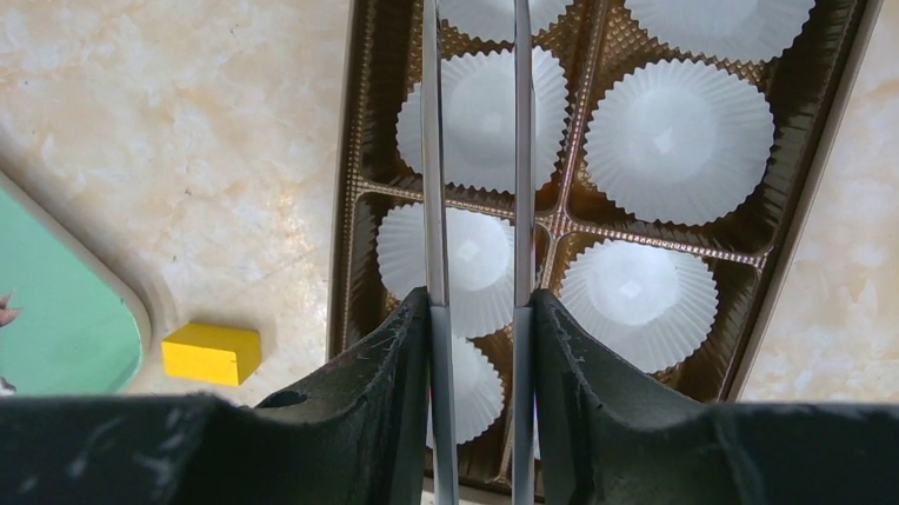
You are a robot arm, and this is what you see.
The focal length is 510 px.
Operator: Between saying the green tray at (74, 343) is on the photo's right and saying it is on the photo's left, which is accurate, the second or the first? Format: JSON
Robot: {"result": "the second"}
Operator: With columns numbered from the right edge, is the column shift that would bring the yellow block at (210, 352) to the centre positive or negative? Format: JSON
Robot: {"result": "negative"}
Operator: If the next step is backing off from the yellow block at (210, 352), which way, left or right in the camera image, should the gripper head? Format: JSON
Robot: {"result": "right"}
